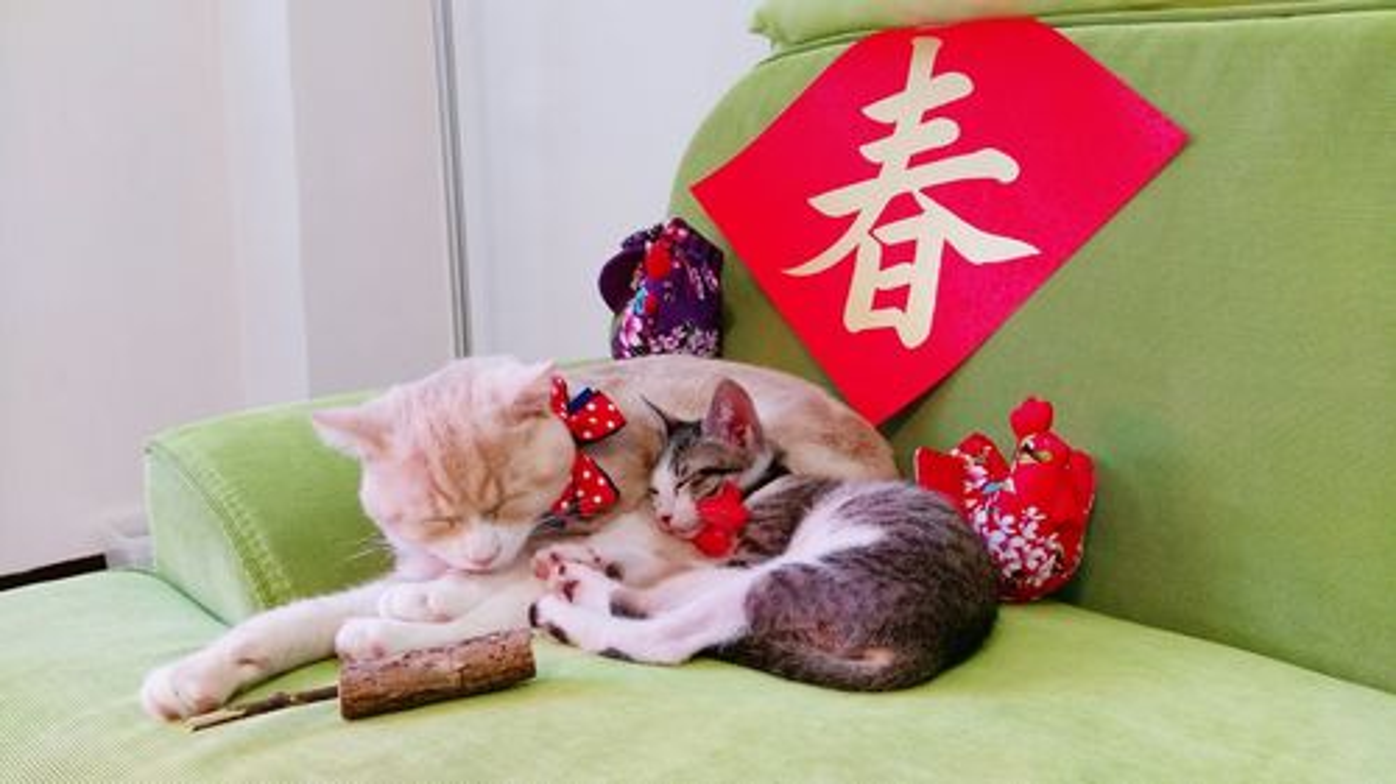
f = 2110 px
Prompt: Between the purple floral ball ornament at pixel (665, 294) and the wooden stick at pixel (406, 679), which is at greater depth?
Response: the purple floral ball ornament

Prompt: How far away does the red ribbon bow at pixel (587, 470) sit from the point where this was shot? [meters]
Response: 1.28 m

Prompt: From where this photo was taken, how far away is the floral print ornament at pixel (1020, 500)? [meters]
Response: 1.24 m

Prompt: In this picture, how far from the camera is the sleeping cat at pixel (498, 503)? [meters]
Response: 1.25 m

